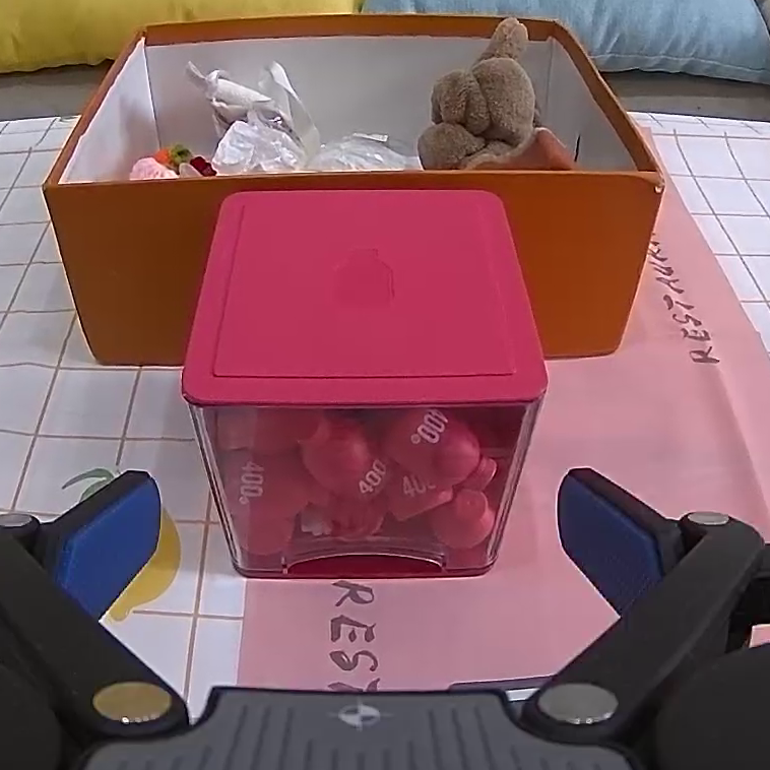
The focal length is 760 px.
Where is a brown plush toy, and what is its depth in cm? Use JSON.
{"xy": [482, 107], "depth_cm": 36.0}
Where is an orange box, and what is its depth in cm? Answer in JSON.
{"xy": [131, 244], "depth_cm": 34.6}
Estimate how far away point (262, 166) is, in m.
0.392
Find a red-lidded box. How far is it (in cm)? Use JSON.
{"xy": [363, 359], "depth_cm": 24.6}
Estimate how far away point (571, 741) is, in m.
0.056
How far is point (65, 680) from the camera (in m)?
0.060
